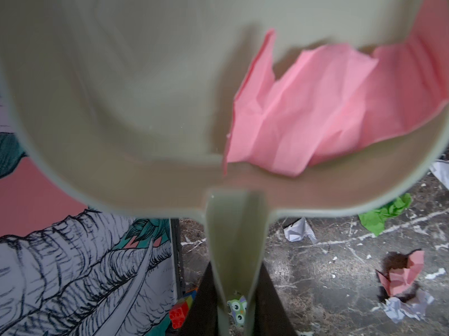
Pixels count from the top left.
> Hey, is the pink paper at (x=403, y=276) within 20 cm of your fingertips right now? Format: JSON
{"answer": false}
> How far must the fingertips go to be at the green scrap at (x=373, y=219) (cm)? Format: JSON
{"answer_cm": 33.5}
